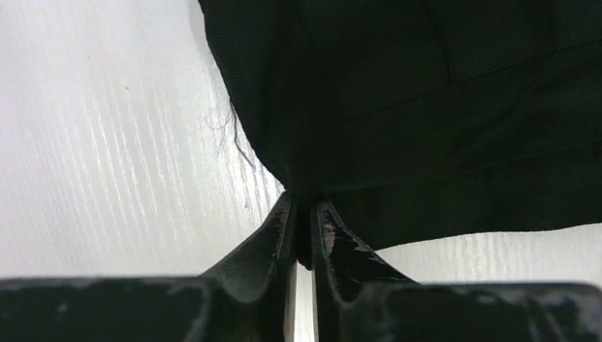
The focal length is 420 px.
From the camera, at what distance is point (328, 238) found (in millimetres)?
99

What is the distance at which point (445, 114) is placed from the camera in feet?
0.49

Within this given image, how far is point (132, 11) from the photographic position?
15.7cm

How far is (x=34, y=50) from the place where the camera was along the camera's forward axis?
0.17 metres

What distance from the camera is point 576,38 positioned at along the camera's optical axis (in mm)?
139

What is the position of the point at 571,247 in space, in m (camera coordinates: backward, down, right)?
(-0.163, 0.030, 0.107)

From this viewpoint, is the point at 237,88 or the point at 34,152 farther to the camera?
the point at 34,152

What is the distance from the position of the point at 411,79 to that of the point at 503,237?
0.243 ft

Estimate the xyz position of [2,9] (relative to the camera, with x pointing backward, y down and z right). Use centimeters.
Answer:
(-16.2, -6.4, -11.7)

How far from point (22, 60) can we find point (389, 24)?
145 mm

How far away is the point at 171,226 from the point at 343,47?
0.335ft

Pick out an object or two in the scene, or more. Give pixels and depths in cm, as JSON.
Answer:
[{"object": "skirt", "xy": [474, 60], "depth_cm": 14.4}]

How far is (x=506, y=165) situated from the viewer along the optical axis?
0.505 feet

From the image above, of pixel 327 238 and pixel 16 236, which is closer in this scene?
pixel 327 238

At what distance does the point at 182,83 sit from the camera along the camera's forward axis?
0.16 meters

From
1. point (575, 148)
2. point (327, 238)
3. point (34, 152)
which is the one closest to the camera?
point (327, 238)

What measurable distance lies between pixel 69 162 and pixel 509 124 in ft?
0.57

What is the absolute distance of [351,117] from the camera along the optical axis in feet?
0.51
